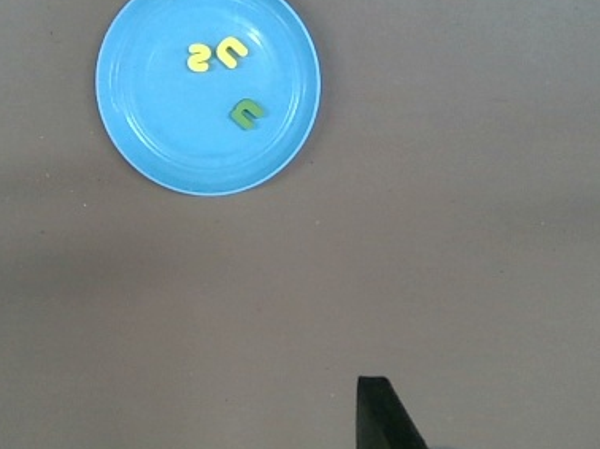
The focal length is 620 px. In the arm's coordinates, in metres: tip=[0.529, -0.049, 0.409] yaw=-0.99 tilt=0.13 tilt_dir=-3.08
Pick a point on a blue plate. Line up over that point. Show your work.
Blue plate: pixel (169, 121)
Going straight down, the gripper lands at: (235, 138)
Gap right in the image ≈ -0.060 m
Gap up in the image ≈ 0.016 m
Image right, in the arm's axes = (cos(yaw), sin(yaw)) = (cos(-0.99), sin(-0.99)) = (0.549, -0.836)
Image up, in the arm's axes = (-sin(yaw), cos(yaw)) = (0.836, 0.549)
Move = gap right * image right + gap up * image up = -0.060 * (0.549, -0.836) + 0.016 * (0.836, 0.549) = (-0.020, 0.059) m
Goal = tip + move = (0.529, -0.049) + (-0.020, 0.059) = (0.509, 0.010) m
Distance to move = sqrt((-0.020)^2 + 0.059^2) = 0.062 m
Already lined up (within 0.02 m)? 0.062 >= 0.02, so no
